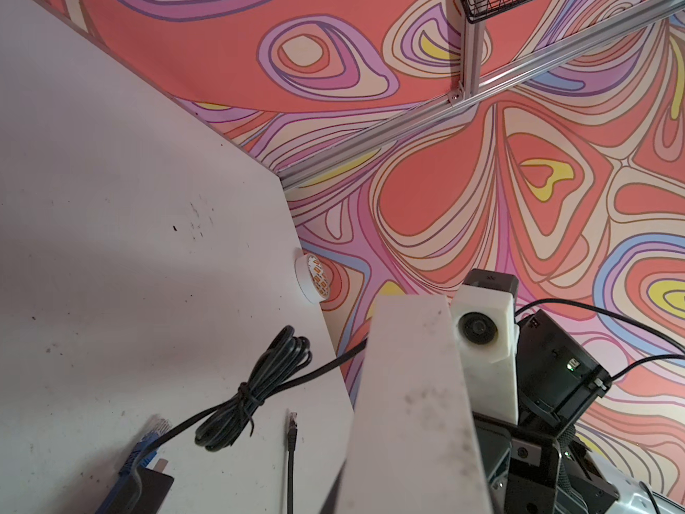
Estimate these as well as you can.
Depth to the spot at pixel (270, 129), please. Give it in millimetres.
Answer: 697 mm
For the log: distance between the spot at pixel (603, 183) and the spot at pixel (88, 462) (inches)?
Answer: 32.5 in
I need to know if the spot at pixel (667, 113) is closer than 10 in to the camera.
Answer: no
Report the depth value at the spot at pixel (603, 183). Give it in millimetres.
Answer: 629 mm
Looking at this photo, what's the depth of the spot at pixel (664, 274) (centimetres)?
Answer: 56.9 cm
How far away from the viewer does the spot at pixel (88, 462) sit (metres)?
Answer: 0.259 m
